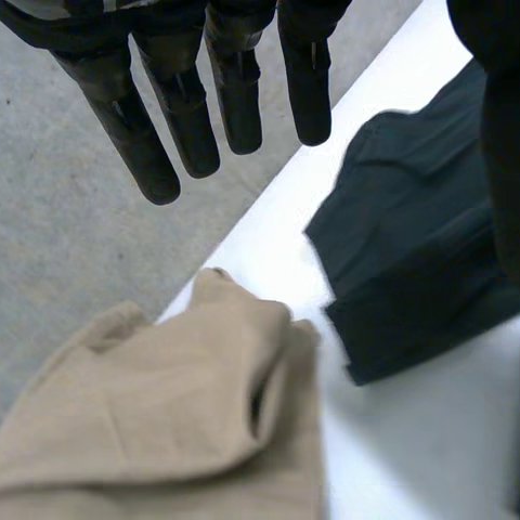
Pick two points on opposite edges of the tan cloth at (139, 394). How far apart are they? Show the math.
Physical size ≈ 20.1 cm
Edge pixels: (23, 394), (316, 394)
Apparent size = 316 - 23 = 293 px
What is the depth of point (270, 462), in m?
0.24
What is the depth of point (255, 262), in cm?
50.0
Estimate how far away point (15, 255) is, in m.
0.55
